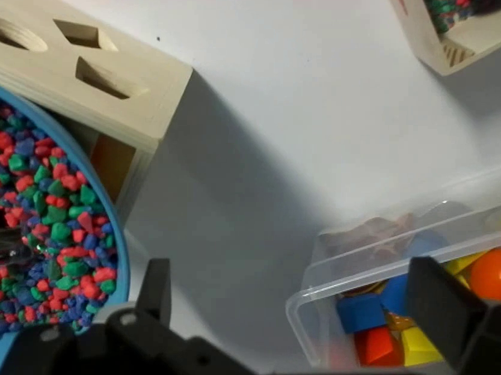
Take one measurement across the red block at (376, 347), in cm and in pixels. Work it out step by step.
Physical span ~ 4.0 cm
Edges: (356, 351), (400, 344)
Apparent span = sqrt((400 - 356)**2 + (351 - 344)**2) = 45 px
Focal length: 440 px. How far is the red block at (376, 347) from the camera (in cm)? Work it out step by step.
Distance = focal length * physical span / apparent span = 440 * 4.0 / 45 = 39.1 cm
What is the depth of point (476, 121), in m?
0.33
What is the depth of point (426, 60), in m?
0.28
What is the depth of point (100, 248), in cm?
20.4
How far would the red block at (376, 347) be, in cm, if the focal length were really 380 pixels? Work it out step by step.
Distance = focal length * physical span / apparent span = 380 * 4.0 / 45 = 33.8 cm
